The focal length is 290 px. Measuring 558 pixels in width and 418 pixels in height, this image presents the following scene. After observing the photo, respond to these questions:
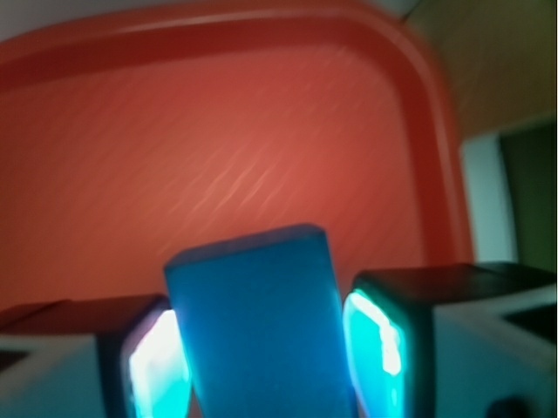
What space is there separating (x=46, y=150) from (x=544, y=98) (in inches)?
8.08

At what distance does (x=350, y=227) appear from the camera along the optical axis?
140 millimetres

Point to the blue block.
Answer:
(257,322)

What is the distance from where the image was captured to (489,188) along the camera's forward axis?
149mm

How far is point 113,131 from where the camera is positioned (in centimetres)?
13.2

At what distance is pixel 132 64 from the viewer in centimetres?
13.0

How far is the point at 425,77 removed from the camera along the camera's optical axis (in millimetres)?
127

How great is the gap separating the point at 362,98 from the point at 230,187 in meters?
0.08

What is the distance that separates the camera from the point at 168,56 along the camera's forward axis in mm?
131

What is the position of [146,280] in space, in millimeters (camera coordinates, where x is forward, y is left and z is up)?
(134, 56, -32)

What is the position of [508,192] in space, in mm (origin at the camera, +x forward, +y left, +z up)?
(149, -135, 11)

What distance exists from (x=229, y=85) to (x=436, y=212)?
115 mm

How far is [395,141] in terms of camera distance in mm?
141

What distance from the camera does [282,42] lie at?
134 mm

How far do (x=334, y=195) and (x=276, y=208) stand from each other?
29mm
